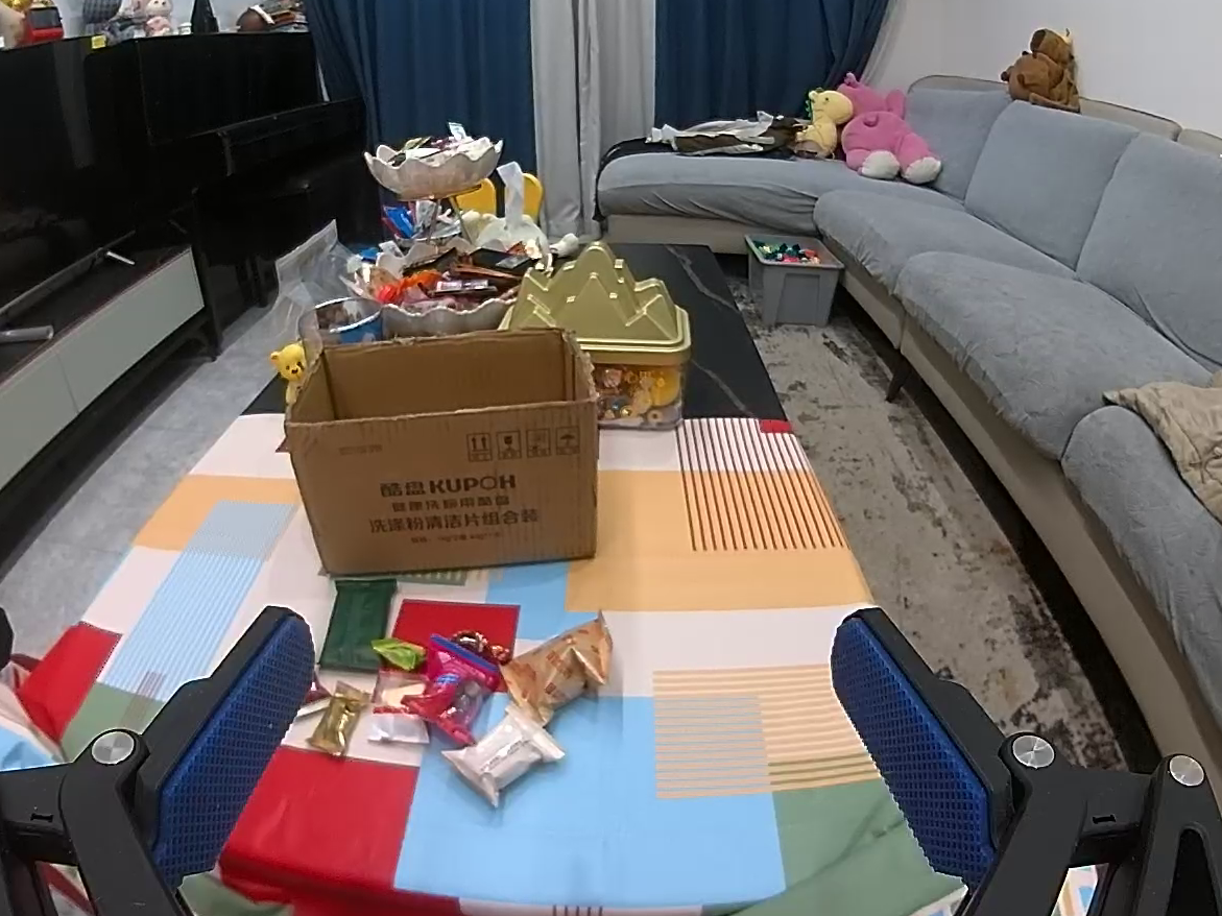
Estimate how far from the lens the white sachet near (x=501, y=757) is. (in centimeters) roughly 34.7 cm
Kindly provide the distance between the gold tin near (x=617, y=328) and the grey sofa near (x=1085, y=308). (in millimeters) roughly 1099 mm
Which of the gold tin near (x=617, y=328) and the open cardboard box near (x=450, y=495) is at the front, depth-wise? the open cardboard box
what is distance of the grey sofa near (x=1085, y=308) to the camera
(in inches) roughly 40.1 in
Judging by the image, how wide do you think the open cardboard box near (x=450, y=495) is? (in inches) roughly 9.0 in
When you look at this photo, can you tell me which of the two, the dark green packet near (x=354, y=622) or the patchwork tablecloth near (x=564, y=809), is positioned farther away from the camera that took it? the dark green packet
